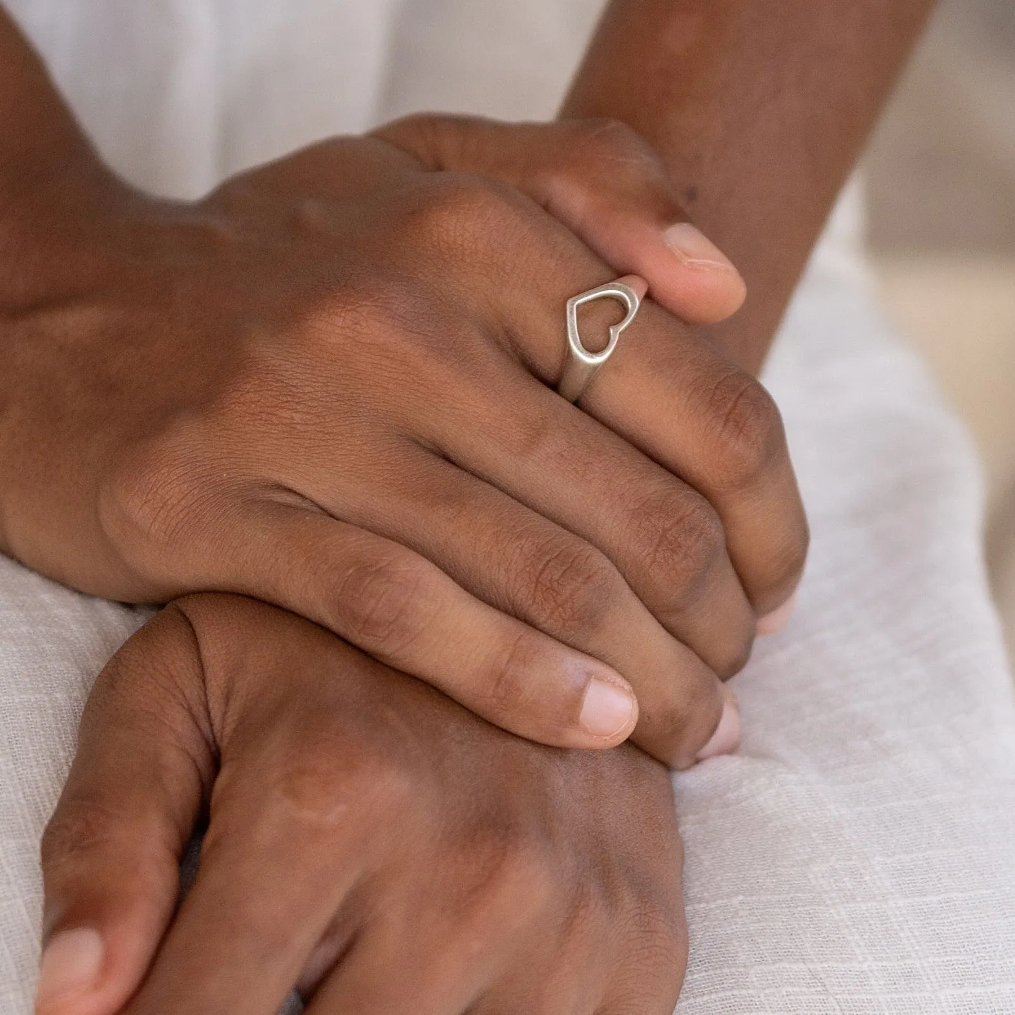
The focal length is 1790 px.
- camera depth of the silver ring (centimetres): 24.6
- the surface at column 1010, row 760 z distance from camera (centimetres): 27.2
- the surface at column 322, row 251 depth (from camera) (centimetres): 25.5
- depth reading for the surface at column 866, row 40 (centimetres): 30.5
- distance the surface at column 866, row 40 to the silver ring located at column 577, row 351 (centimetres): 9.8
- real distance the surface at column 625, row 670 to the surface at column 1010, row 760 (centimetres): 7.2
